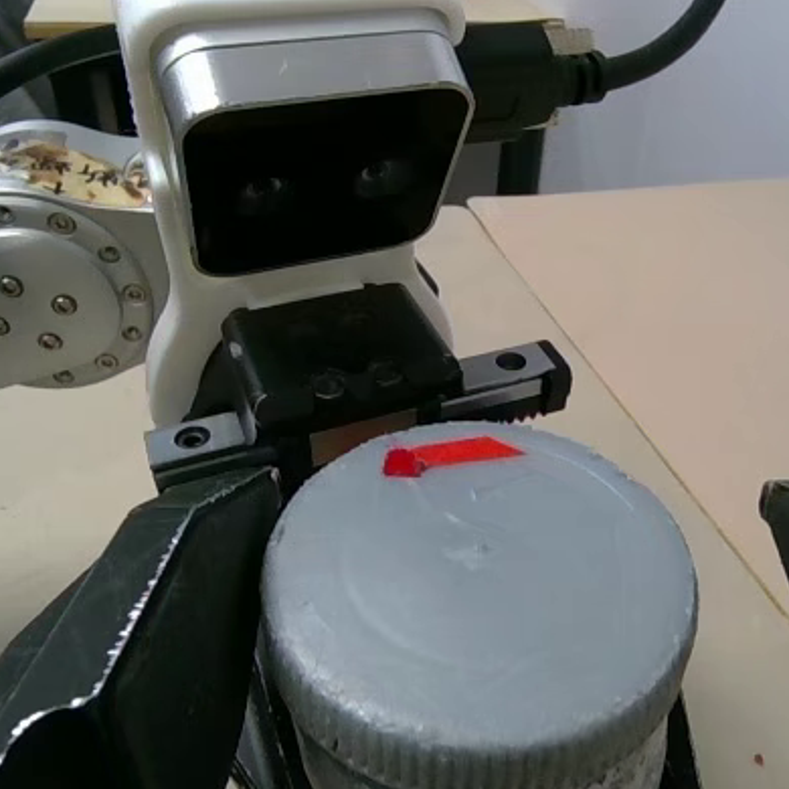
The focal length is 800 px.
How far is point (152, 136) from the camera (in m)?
0.111
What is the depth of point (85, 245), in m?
0.182
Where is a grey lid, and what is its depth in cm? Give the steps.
Location: (480, 624)
Opposite edges: (266, 611), (694, 611)
Span in the image = 694 - 266 = 428 px
Physical span ≈ 4.4 cm
Distance = focal length × physical span / span in the image = 800 × 4.4 / 428 = 8.2 cm
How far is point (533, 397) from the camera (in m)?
0.145
